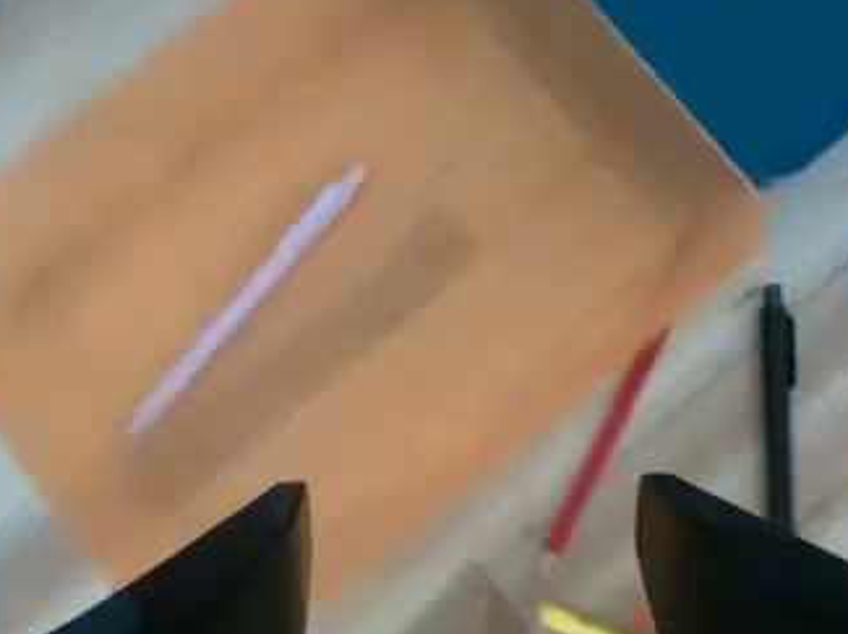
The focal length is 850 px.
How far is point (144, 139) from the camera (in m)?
0.35
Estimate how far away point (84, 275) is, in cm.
35.2
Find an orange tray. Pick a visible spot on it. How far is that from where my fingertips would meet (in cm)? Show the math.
Where the fingertips would meet: at (470, 516), depth: about 11.0 cm
Orange tray: at (71, 283), depth: about 35.2 cm
Forward = object depth - fingertip depth = 35.2 - 11.0 = 24.2 cm
Right of the fingertips: about -14.4 cm
Down from the fingertips: about -5.5 cm
Total distance = sqrt(forward^2 + right^2 + down^2) = sqrt(24.2^2 + (-14.4)^2 + (-5.5)^2) = 28.7 cm
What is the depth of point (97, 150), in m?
0.35
